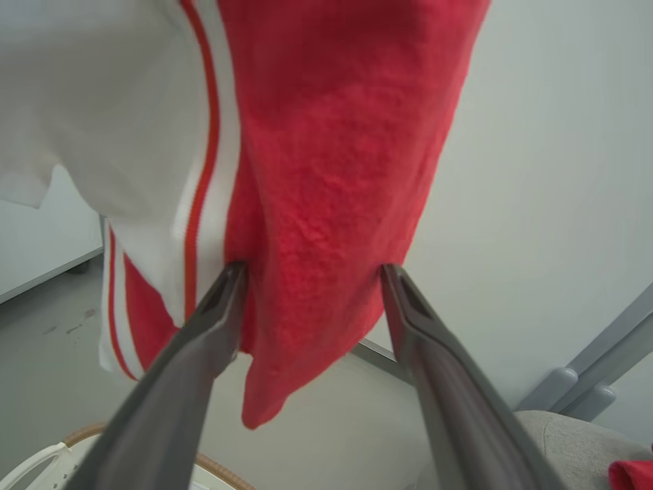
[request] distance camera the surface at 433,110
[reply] Around 8.7 centimeters.
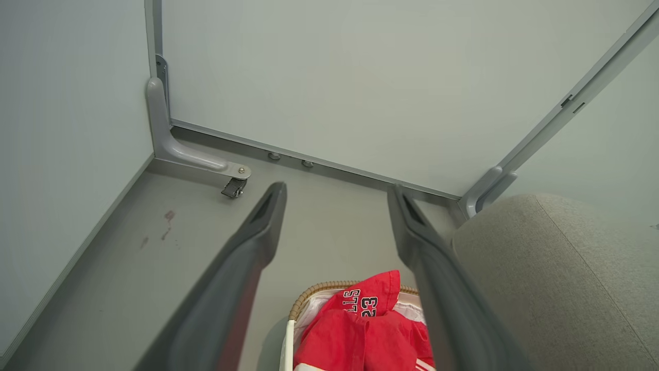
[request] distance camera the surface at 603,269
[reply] Around 37.4 centimeters.
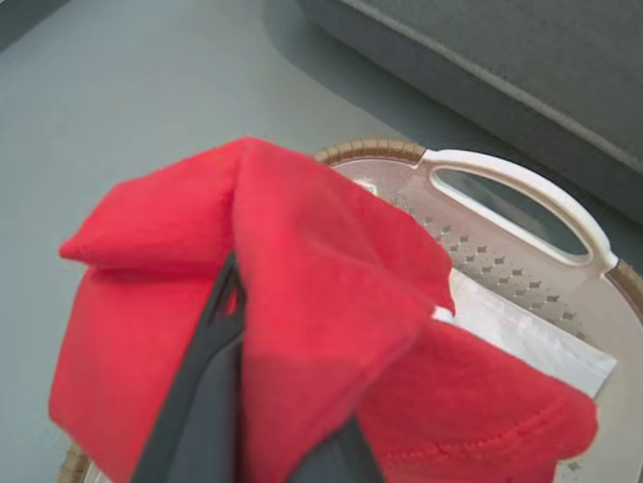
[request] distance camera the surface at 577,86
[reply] Around 30.7 centimeters.
